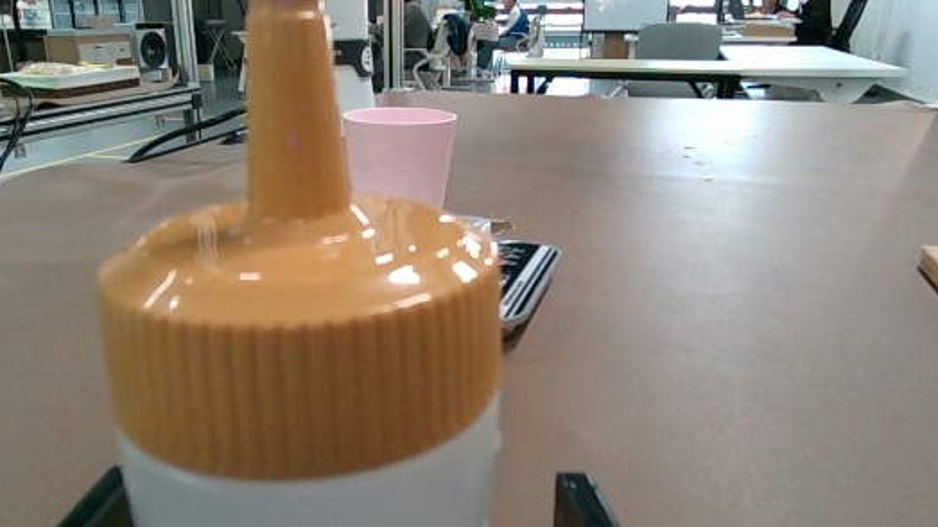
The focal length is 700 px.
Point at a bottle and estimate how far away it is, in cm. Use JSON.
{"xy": [303, 336], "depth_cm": 7.5}
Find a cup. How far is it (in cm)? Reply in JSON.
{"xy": [400, 147], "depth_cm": 44.0}
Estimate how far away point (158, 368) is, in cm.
7.8
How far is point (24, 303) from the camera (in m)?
0.473
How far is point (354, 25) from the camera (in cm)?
100.2
